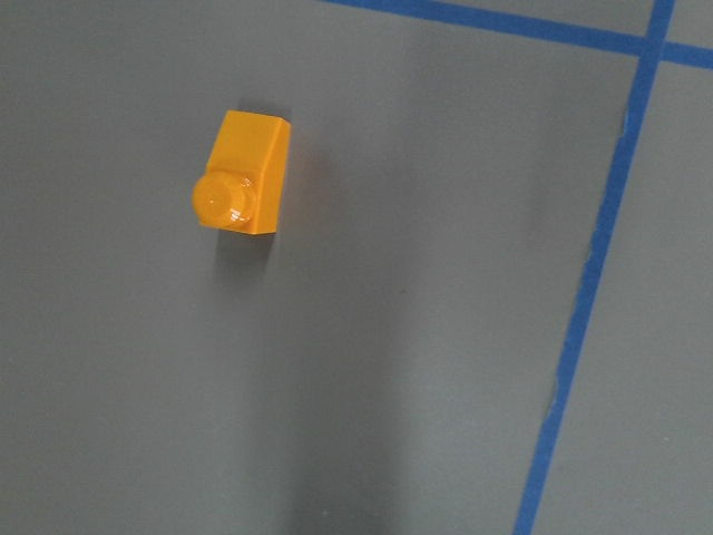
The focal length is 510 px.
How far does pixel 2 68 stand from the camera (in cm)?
31.1

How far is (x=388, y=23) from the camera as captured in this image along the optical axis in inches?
11.06

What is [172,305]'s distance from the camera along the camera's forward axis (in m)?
0.313

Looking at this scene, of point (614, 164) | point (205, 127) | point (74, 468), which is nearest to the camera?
point (614, 164)

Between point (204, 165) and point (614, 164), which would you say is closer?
point (614, 164)

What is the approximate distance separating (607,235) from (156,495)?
1.029 feet

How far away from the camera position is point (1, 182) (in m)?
0.318

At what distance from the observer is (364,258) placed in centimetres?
29.6

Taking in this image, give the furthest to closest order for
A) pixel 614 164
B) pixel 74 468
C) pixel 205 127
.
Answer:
pixel 74 468, pixel 205 127, pixel 614 164

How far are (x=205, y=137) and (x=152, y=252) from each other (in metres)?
0.076

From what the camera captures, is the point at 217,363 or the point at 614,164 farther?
the point at 217,363

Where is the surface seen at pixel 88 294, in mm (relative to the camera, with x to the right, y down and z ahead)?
(-167, 18, 319)

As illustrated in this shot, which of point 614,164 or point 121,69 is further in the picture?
point 121,69

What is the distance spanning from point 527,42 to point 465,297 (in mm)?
140

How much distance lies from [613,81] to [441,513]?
0.854ft

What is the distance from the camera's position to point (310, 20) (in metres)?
0.286

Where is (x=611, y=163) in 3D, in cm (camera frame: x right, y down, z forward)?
(13.5, -5.5, 27.4)

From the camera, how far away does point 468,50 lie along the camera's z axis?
0.277m

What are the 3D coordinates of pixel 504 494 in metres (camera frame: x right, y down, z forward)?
(0.085, 0.133, 0.300)

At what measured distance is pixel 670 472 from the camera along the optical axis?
0.287 meters

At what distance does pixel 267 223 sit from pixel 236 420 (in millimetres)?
125

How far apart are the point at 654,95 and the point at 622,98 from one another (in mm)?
16

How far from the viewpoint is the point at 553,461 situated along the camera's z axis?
0.295 metres
